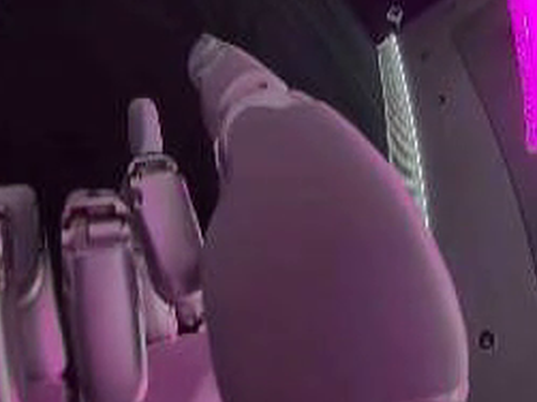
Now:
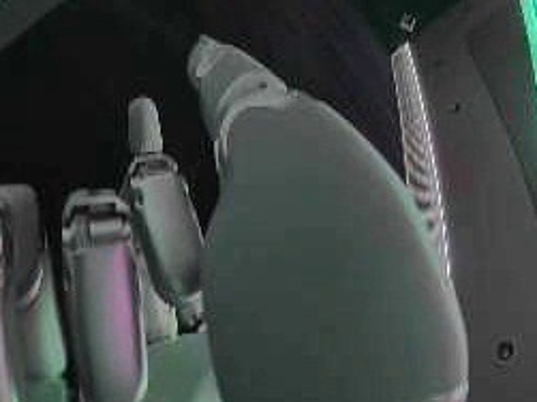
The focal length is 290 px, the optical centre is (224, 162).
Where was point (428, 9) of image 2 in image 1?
[416, 1]
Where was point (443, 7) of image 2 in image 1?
[431, 1]
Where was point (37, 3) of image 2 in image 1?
out of view
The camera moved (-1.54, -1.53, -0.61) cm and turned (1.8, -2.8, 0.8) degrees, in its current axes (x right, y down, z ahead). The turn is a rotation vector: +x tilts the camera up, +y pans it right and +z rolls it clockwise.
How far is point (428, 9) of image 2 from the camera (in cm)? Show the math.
In image 1: (416, 1)
Lens distortion: too large to triangulate
Depth ≈ 229.0 cm
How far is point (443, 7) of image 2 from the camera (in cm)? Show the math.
In image 1: (431, 1)
Lens distortion: too large to triangulate
Depth ≈ 221.1 cm
